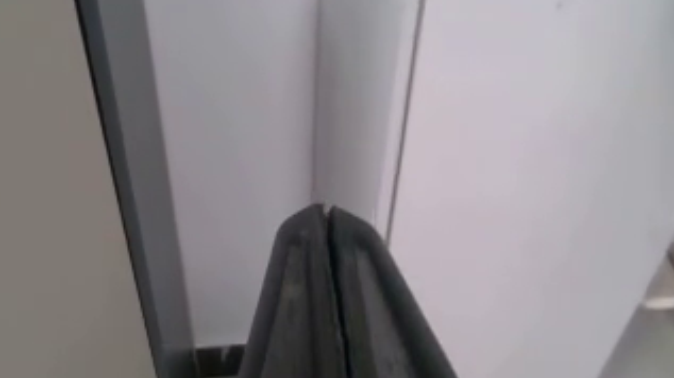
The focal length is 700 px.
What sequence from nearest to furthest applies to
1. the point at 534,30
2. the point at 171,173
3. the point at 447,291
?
the point at 534,30
the point at 447,291
the point at 171,173

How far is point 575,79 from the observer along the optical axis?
0.46m

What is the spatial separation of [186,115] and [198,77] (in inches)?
1.99

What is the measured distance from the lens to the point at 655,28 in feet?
1.46

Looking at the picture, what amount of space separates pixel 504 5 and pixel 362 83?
0.432 ft

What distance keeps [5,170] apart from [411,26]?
0.26 metres

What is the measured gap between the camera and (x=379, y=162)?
0.48m

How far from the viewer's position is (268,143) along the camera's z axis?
799 mm

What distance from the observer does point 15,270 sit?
47.7 centimetres

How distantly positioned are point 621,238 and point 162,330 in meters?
0.37

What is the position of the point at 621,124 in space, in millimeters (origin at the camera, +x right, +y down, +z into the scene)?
(186, -41, 491)

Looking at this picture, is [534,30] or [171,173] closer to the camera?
[534,30]

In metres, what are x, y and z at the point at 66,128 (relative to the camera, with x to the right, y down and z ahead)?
(-0.160, -0.036, 0.408)

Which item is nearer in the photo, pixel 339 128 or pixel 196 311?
pixel 339 128

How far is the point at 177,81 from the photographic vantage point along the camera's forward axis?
28.60 inches

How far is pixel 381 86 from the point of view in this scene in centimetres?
46.3

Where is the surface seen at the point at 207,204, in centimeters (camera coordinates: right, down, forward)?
(-15.8, 2.0, 84.1)

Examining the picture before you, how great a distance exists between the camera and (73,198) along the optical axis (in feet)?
1.45

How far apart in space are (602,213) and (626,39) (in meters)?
0.15

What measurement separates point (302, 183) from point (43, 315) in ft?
1.29

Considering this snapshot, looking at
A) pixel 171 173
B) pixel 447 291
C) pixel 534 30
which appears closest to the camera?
pixel 534 30

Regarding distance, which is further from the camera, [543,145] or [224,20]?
[224,20]

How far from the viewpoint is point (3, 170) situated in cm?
42.1
